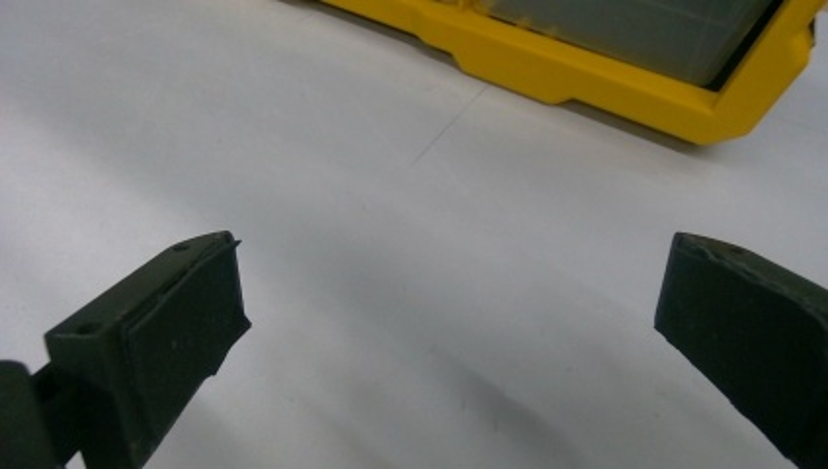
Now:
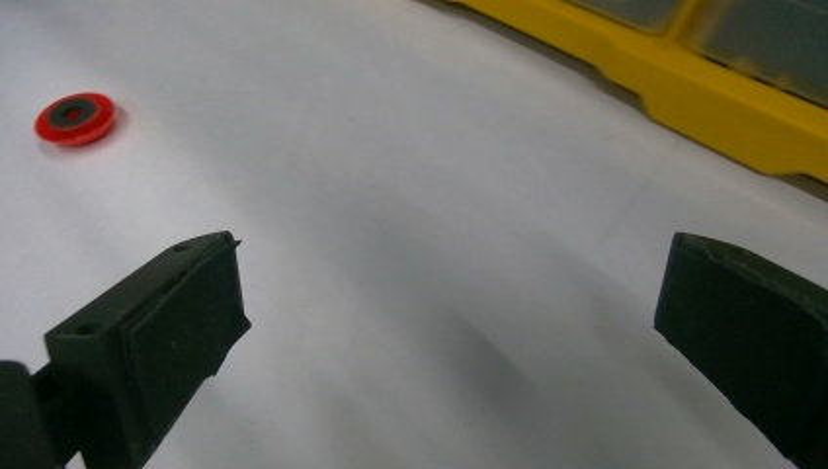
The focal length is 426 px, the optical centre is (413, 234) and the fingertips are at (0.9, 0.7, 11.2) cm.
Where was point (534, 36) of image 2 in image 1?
[367, 16]
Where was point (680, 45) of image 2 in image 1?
[472, 9]
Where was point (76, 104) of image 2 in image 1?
out of view
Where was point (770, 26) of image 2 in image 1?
out of view
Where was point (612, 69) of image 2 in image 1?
[427, 35]
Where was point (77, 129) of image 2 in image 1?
out of view
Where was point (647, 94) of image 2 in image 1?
[456, 52]
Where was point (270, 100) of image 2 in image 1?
[129, 83]
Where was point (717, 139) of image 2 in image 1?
[512, 81]
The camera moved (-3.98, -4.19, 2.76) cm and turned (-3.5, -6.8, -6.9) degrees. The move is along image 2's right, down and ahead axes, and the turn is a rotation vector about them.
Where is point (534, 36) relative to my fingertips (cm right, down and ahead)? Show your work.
In image 1: (367, 16)
Lens distortion: small
With the camera's turn undone = (367, 16) rotated by (3.5, 6.8, 6.9) degrees = (446, -18)
Disparity in x = 446 - 534 = -88 px
Pixels from centre = 446 - 413 = 33 px
Depth = (focal length × move right - pixels from centre × move ahead) / disparity = (426 × (-3.98) - 33 × 2.76) / (-88) = (-1695.48 - 91.08) / (-88) = -1786.56 / (-88) = 20.3 cm
Right of the camera = (x - centre x) × depth / focal length = (534 - 413) × 20.3 / 426 = 5.8 cm
Down from the camera = (y - centre y) × depth / focal length = (36 - 234) × 20.3 / 426 = -9.4 cm
Offset = (right, down, depth) - fingertips = (5.8, -9.4, 20.3) - (0.9, 0.7, 11.2) = (4.9, -10.1, 9.1) cm
If I closed now, would that point be between the fingertips? no
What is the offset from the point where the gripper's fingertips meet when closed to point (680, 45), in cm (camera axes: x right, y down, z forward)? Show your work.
In image 1: (472, 9)
Lens distortion: small
With the camera's turn undone = (472, 9) rotated by (3.5, 6.8, 6.9) degrees = (558, -20)
Disparity in x = 558 - 680 = -122 px
Pixels from centre = 558 - 413 = 145 px
Depth = (focal length × move right - pixels from centre × move ahead) / disparity = (426 × (-3.98) - 145 × 2.76) / (-122) = (-1695.48 - 400.2) / (-122) = -2095.68 / (-122) = 17.2 cm
Right of the camera = (x - centre x) × depth / focal length = (680 - 413) × 17.2 / 426 = 10.8 cm
Down from the camera = (y - centre y) × depth / focal length = (45 - 234) × 17.2 / 426 = -7.6 cm
Offset = (right, down, depth) - fingertips = (10.8, -7.6, 17.2) - (0.9, 0.7, 11.2) = (9.9, -8.3, 6.0) cm
If I closed now, would that point be between the fingertips? no
